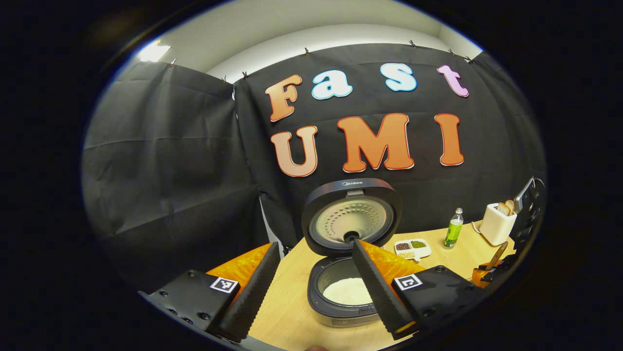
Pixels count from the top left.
* **pixel <245, 184> or pixel <440, 186> nearer camera:** pixel <440, 186>
* **pixel <349, 180> distance from lens:** 11.9 inches
* **estimated depth of pixel <336, 141>:** 31.4 inches
* **depth to pixel <428, 149>:** 23.5 inches
